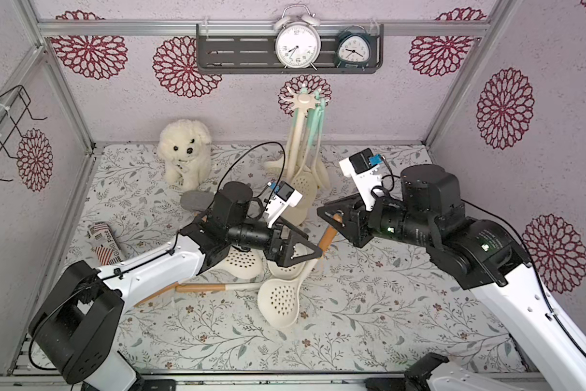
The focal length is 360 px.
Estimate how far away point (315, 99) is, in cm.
77.0
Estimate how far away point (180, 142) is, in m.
0.98
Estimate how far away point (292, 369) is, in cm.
79.8
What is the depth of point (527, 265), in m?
0.44
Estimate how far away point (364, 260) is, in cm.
96.3
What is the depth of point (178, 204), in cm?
107.5
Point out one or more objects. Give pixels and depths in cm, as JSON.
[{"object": "white plush dog toy", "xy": [183, 149], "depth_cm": 98.1}]
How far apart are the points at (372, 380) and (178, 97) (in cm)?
92.0
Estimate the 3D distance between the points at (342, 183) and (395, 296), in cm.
37.0
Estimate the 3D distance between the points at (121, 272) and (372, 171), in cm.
39.8
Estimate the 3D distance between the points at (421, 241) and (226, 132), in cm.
84.7
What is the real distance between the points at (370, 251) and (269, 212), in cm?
42.4
